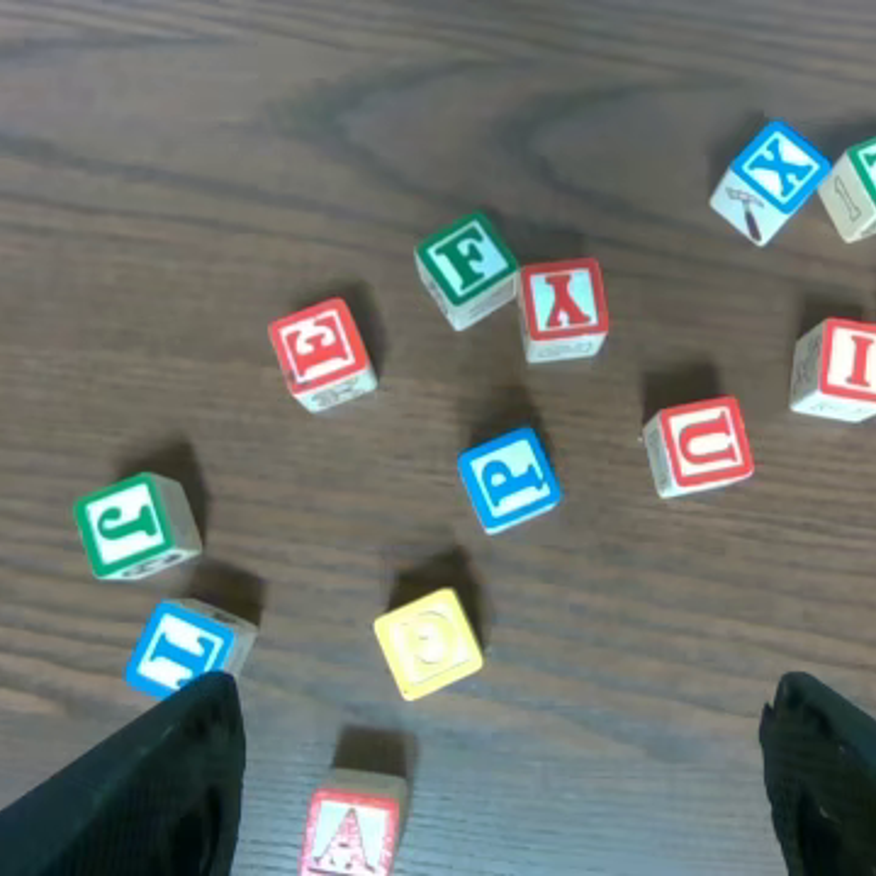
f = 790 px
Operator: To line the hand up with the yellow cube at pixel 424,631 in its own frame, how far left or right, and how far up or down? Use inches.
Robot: left by 1.0 inches; down by 4.3 inches
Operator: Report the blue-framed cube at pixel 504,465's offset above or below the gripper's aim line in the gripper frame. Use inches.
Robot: down by 2.4 inches
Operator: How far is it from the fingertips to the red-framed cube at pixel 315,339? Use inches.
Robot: 8.6 inches
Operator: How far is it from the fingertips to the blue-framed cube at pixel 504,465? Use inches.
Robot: 7.5 inches
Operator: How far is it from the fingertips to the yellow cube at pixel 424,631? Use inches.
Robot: 7.3 inches
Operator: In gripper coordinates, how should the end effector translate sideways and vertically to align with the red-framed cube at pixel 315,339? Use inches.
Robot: left by 2.6 inches; down by 0.9 inches
